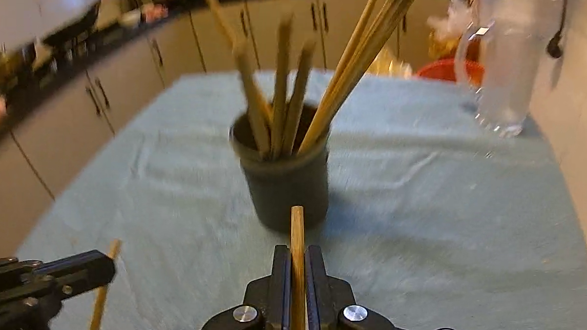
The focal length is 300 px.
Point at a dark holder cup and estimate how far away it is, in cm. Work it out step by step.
Location: (290, 181)
Edges: (243, 173), (327, 173)
Apparent span = 327 - 243 = 84 px
Actual span ≈ 6.8 cm
Distance from the camera = focal length * actual span / apparent span = 300 * 6.8 / 84 = 24.3 cm
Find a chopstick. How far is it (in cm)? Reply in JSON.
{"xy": [274, 146], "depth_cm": 20.9}
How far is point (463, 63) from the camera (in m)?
0.371
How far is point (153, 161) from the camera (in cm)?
39.4
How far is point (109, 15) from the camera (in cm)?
137.1
